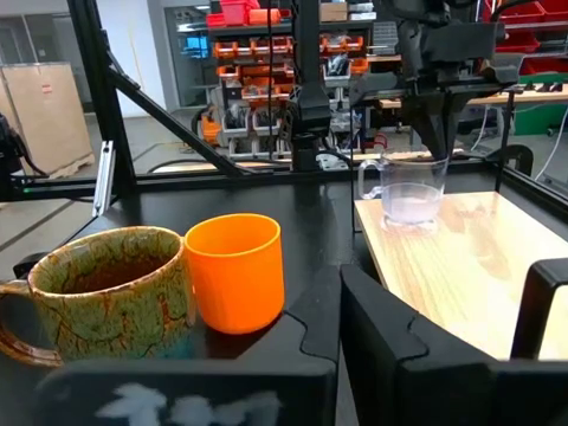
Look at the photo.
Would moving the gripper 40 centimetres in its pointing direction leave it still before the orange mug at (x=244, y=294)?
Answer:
no
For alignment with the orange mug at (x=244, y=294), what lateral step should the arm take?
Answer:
0.059 metres to the left
